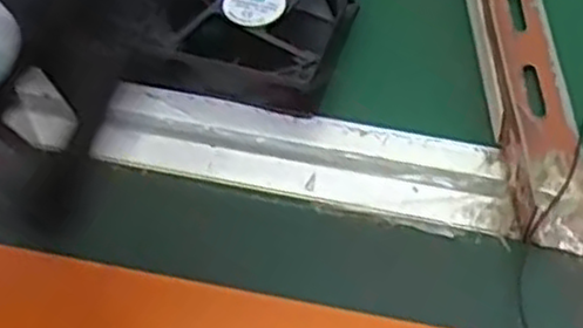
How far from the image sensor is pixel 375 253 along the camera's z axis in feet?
1.621

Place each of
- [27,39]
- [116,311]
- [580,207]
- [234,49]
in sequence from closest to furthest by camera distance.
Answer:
[27,39]
[116,311]
[580,207]
[234,49]

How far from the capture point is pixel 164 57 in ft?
1.269

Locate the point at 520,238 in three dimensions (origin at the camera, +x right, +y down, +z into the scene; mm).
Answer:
(94, 31, 346)

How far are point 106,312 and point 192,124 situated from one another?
0.345ft

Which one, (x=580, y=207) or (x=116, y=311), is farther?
(x=580, y=207)

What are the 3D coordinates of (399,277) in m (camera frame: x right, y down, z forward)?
(0.063, 0.066, 0.499)

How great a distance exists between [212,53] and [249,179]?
0.205ft

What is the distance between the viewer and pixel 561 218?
1.124 feet

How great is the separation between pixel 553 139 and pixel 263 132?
0.422 feet

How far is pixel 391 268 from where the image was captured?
1.631ft

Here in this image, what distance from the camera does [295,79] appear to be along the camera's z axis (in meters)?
0.370

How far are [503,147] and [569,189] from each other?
0.034m

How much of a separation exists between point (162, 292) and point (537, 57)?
0.665 feet

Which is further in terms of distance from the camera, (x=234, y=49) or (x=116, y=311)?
(x=234, y=49)

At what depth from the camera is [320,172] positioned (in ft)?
1.215

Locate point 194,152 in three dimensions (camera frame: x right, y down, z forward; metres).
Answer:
(-0.041, -0.005, 0.378)

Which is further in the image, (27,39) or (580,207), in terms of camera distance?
(580,207)

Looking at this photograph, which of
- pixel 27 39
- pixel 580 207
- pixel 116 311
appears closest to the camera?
pixel 27 39

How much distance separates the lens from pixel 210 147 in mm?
381

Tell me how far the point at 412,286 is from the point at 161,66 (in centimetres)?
20.5

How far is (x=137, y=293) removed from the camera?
314mm

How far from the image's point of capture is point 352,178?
1.210 ft
